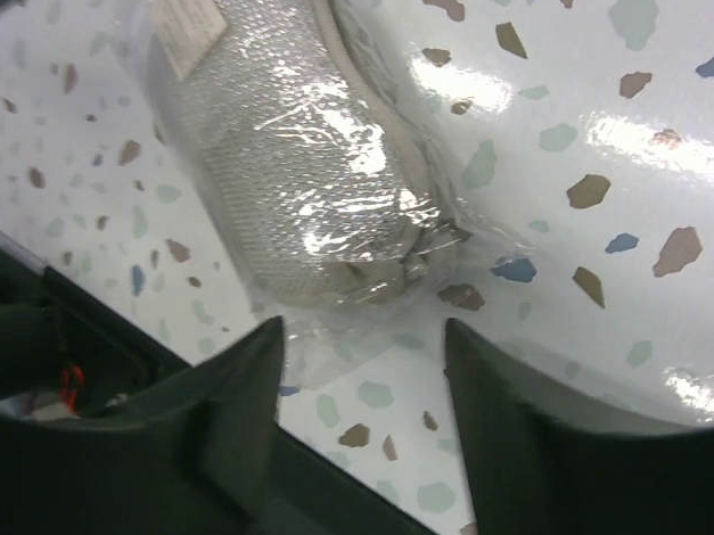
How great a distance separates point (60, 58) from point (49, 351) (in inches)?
7.73

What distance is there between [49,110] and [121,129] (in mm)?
74

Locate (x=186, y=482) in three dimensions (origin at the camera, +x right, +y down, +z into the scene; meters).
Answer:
(-0.026, 0.033, 0.068)

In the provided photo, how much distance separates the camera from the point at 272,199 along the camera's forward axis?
0.569 ft

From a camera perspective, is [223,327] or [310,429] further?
[223,327]

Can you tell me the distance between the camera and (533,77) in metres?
0.181

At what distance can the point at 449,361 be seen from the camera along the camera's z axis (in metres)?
0.141

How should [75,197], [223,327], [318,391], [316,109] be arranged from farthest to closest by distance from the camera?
[75,197], [223,327], [318,391], [316,109]

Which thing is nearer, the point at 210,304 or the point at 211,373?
the point at 211,373

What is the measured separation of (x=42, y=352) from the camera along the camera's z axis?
295mm

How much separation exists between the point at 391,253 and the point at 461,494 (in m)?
0.134

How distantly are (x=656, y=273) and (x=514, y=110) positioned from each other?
0.281 ft

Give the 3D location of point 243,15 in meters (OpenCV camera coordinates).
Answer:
(-0.043, -0.096, 0.171)

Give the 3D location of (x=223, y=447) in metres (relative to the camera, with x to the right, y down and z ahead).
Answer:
(-0.025, 0.035, 0.085)

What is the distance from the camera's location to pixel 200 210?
265 mm

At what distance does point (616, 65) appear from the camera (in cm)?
16.7

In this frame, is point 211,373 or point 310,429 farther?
point 310,429

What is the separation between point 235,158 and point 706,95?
0.176m

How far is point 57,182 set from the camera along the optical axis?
12.62 inches

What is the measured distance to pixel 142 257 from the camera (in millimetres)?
291

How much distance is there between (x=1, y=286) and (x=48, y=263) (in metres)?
0.053

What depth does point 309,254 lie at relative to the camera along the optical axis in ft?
0.552

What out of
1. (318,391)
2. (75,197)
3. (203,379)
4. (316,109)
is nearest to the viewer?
(203,379)
